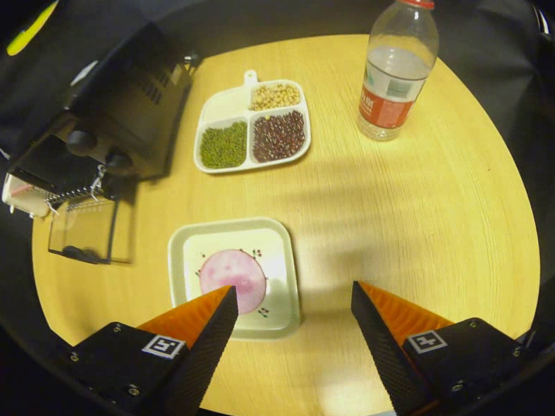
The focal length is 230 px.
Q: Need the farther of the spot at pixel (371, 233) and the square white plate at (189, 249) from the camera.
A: the square white plate at (189, 249)
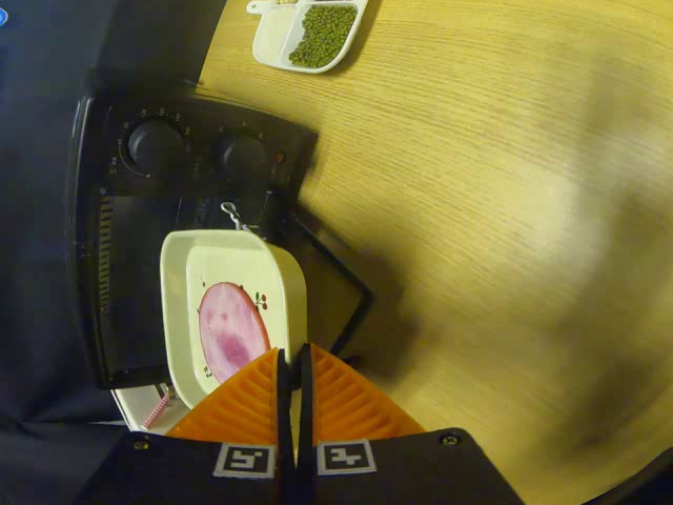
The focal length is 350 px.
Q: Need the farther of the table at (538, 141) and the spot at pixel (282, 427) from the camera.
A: the table at (538, 141)
